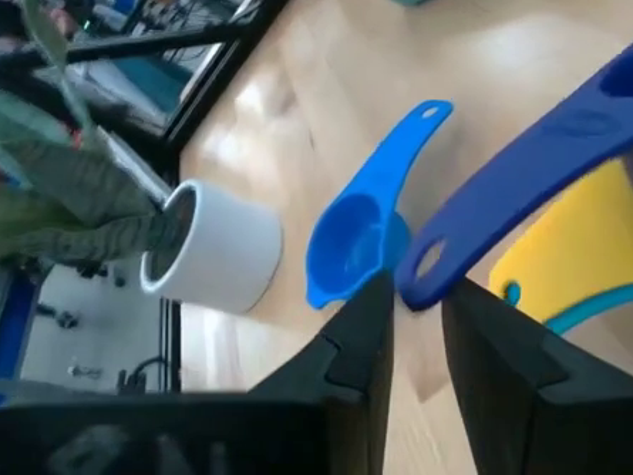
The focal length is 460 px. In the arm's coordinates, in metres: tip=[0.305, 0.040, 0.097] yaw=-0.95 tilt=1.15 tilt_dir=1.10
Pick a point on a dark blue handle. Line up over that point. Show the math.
Dark blue handle: pixel (498, 196)
Where the gripper would land: (426, 299)
Gap right in the image ≈ 0.024 m
Gap up in the image ≈ 0.018 m
Image right, in the arm's axes = (cos(yaw), sin(yaw)) = (cos(-0.95), sin(-0.95)) = (0.582, -0.813)
Image up, in the arm's axes = (-sin(yaw), cos(yaw)) = (0.813, 0.582)
Move = gap right × image right + gap up × image up = 0.024 × (0.582, -0.813) + 0.018 × (0.813, 0.582) = (0.029, -0.009) m
Target = tip + move = (0.305, 0.040) + (0.029, -0.009) = (0.334, 0.031) m
Length of the move = √(0.029² + (-0.009)²) = 0.030 m
Lined up to begin with (within 0.02 m)? 0.030 ≥ 0.02, so no
